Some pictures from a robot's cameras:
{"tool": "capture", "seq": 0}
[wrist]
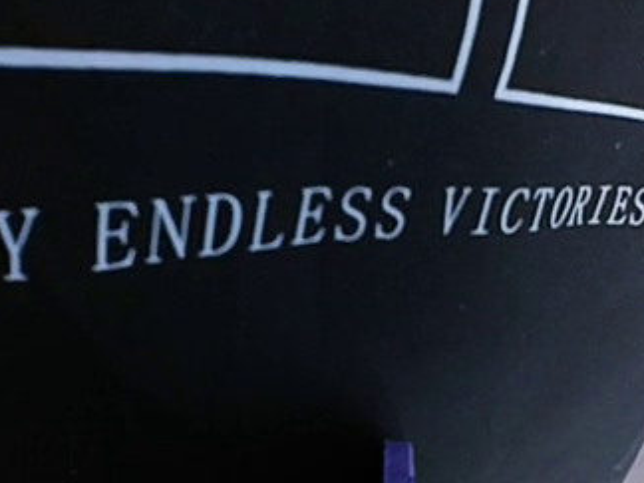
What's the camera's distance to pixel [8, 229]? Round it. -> 2 inches
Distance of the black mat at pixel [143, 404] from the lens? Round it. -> 3 inches
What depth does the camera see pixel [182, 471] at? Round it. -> 3 inches
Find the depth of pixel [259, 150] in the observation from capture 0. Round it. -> 3 inches
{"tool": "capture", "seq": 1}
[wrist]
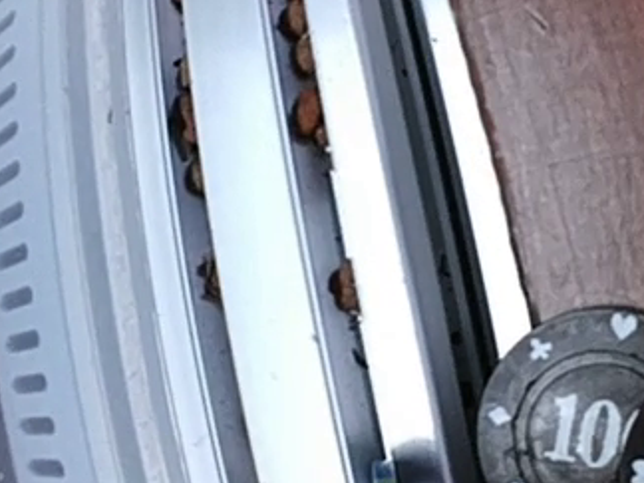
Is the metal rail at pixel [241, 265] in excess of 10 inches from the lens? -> no
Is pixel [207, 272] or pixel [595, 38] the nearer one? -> pixel [595, 38]
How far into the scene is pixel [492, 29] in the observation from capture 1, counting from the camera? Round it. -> 4 inches
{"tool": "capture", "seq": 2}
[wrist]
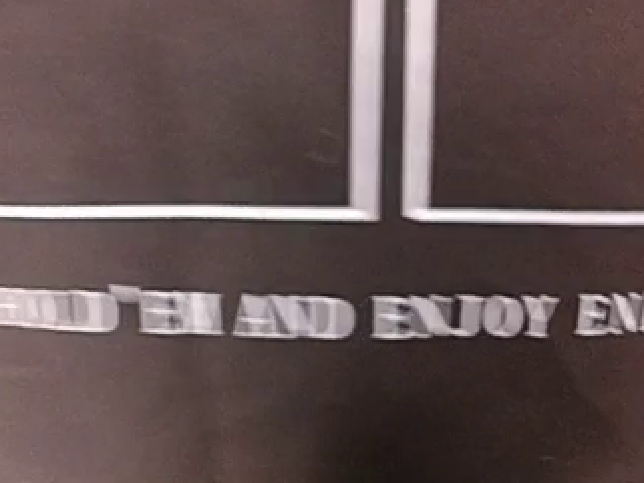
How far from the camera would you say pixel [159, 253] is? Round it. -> 4 inches
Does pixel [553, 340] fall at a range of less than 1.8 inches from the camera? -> no
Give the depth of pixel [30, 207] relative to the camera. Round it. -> 4 inches
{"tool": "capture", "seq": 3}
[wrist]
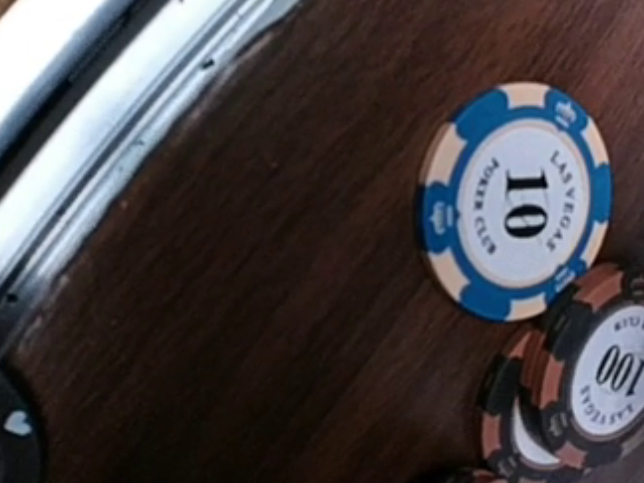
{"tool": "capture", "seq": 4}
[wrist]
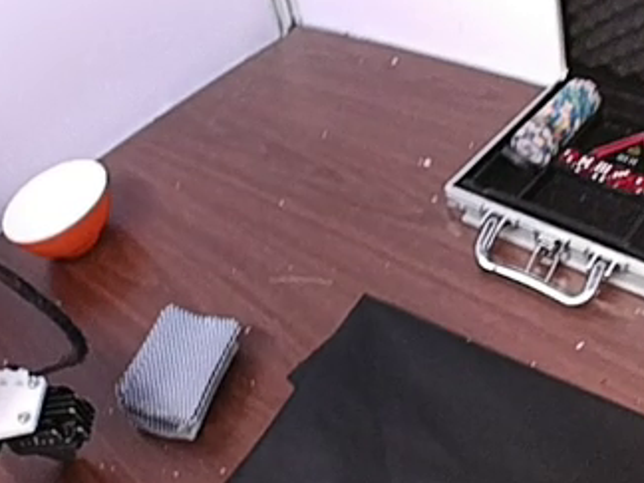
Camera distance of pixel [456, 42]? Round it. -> 30 inches
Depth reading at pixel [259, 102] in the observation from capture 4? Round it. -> 31 inches
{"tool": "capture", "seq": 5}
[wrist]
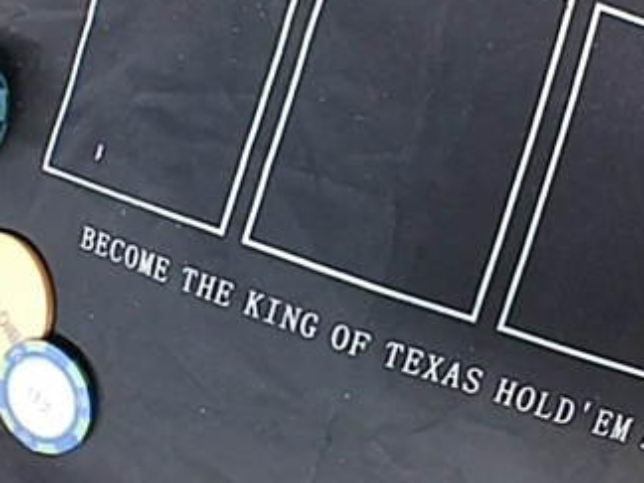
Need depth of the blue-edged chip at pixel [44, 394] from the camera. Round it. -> 8 inches
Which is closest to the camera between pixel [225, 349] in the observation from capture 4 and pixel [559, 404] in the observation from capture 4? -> pixel [559, 404] in the observation from capture 4
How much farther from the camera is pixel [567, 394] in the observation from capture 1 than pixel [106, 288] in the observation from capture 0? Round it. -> 1 inch
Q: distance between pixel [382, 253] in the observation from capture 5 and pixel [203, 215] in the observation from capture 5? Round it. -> 2 inches
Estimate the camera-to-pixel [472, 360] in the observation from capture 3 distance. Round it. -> 4 inches
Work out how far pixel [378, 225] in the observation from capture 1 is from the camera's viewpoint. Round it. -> 4 inches
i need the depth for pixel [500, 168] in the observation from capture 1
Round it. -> 4 inches
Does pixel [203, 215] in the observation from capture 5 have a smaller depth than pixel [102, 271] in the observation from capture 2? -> no
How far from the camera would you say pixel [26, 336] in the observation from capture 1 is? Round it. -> 6 inches
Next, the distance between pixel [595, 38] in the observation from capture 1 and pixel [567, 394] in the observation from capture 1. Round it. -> 2 inches
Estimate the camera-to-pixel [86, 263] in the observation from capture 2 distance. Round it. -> 4 inches
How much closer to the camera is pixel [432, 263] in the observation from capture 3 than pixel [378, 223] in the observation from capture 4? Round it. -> 19 inches
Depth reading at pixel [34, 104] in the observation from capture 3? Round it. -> 3 inches
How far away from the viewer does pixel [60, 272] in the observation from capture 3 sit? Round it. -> 3 inches
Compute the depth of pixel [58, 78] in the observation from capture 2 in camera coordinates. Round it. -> 4 inches
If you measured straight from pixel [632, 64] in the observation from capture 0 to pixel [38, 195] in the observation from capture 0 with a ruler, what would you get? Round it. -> 4 inches
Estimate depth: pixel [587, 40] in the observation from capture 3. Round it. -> 4 inches
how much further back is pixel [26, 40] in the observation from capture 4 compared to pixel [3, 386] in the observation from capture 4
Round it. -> 14 inches
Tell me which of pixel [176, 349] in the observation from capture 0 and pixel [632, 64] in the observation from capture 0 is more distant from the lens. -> pixel [632, 64] in the observation from capture 0
